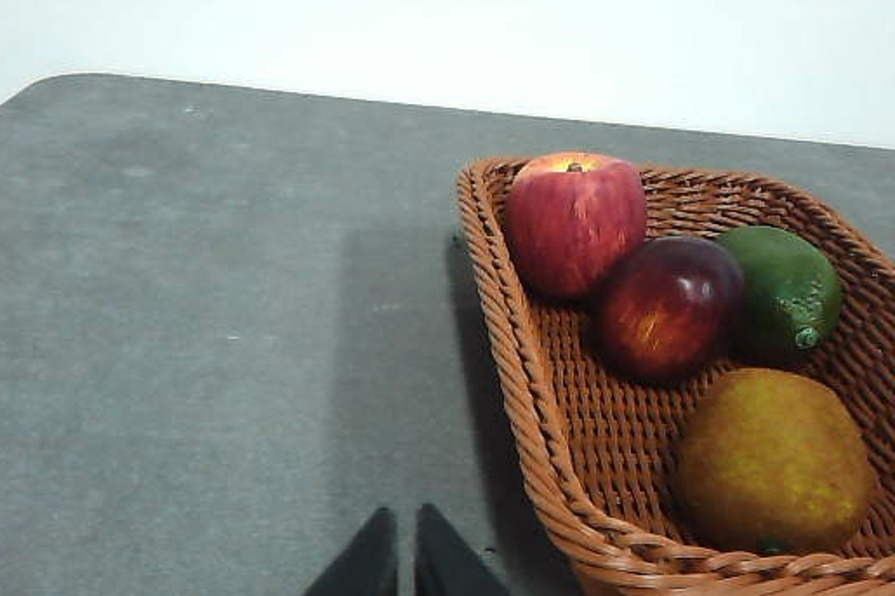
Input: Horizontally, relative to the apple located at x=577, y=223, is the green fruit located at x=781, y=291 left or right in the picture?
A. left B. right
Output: B
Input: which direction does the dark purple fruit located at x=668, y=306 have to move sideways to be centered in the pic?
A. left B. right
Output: A
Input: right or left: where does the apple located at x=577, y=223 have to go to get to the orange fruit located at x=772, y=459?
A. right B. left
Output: A
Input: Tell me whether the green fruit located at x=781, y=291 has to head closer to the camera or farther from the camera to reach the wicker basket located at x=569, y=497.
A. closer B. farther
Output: A
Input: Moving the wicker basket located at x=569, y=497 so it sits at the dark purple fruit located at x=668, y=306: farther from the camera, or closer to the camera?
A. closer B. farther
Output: B
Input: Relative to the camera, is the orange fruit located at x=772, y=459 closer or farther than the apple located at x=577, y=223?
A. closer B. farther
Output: A
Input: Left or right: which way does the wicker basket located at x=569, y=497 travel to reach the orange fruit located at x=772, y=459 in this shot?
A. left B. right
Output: B
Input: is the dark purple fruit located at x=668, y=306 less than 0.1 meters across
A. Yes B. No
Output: A
